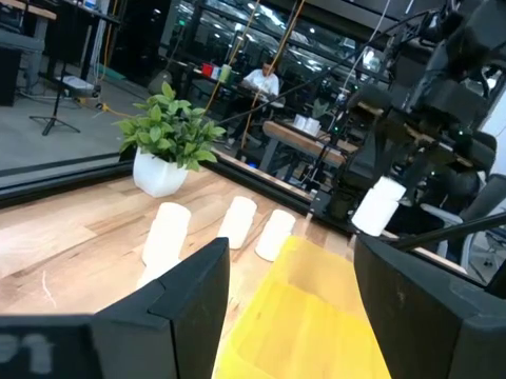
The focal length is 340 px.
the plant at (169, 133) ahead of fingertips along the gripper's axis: 0.416 m
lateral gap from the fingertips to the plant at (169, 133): 0.156 m to the left
